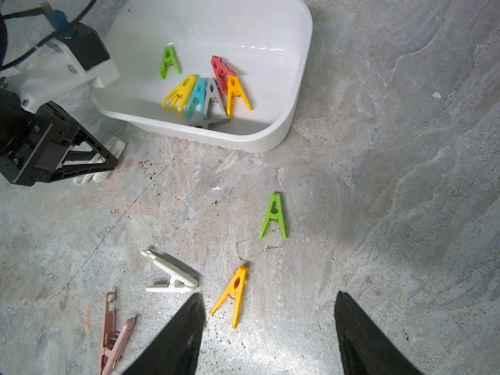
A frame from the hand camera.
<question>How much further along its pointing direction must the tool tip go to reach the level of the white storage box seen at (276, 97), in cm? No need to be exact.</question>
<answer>23 centimetres.</answer>
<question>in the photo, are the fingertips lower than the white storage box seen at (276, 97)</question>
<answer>Yes.</answer>
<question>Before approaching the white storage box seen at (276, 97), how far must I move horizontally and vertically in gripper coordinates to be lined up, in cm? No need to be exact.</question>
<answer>It's 1 centimetre to the right and 6 centimetres up in the gripper's frame.</answer>
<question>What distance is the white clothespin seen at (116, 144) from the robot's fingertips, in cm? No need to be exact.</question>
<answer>30 centimetres.</answer>
